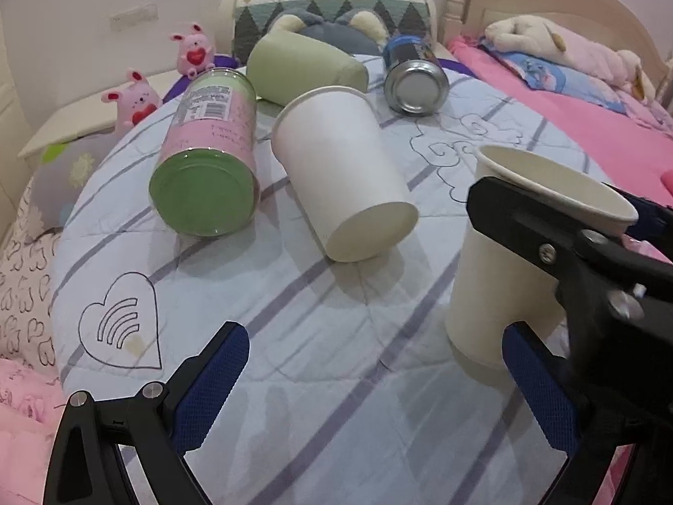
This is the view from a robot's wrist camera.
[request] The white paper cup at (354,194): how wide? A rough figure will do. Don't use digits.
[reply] Fifty-four millimetres
